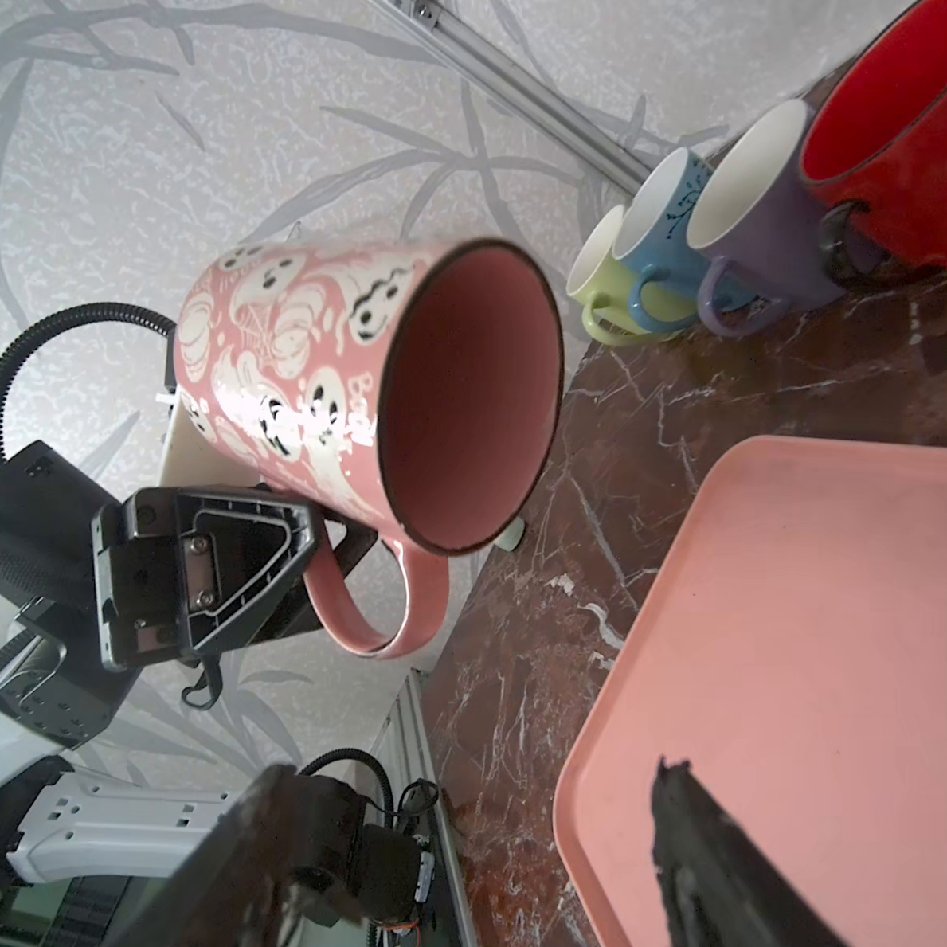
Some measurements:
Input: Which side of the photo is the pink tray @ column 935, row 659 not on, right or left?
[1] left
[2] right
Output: 1
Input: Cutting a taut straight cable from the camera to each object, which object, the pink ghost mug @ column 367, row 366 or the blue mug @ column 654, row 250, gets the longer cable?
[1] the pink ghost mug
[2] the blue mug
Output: 2
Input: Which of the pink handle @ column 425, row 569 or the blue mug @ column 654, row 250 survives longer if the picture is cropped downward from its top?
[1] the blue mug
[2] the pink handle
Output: 2
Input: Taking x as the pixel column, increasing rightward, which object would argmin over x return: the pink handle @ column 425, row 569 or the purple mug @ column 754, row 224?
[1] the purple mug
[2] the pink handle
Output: 2
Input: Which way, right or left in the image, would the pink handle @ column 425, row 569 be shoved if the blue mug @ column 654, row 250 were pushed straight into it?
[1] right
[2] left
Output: 2
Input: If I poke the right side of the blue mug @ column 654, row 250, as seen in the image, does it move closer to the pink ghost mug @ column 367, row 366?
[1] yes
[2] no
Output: 1
